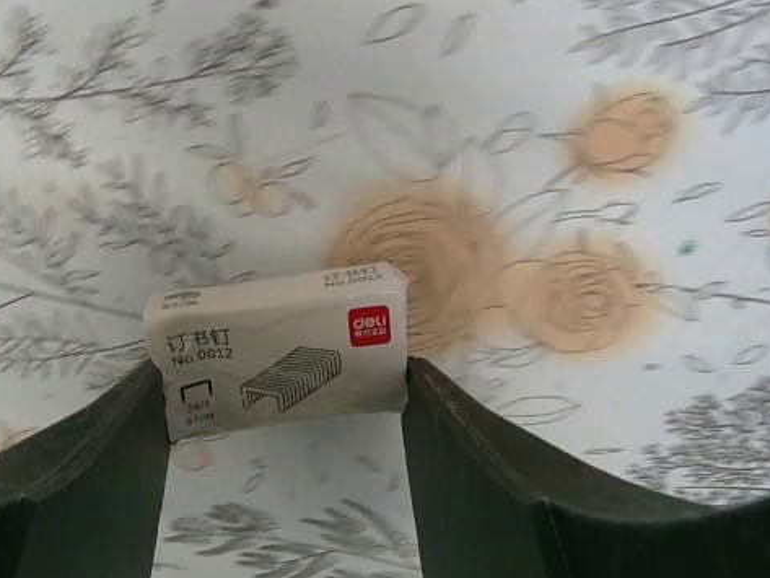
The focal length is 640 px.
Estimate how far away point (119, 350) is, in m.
0.17
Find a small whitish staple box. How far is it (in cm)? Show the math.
Position in the image: (306, 347)
Edges: (159, 367), (406, 334)
Span in pixels = sqrt((406 - 159)**2 + (367 - 334)**2) = 249 px
Physical span ~ 5.2 cm
Distance = focal length * physical span / span in pixels = 640 * 5.2 / 249 = 13.4 cm
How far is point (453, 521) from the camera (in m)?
0.10
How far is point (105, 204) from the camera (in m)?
0.15
